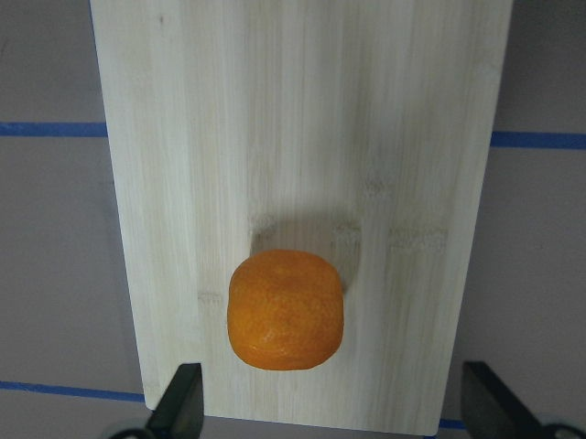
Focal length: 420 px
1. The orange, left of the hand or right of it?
left
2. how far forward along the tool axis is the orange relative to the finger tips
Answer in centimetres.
5.2
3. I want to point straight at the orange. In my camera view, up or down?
up
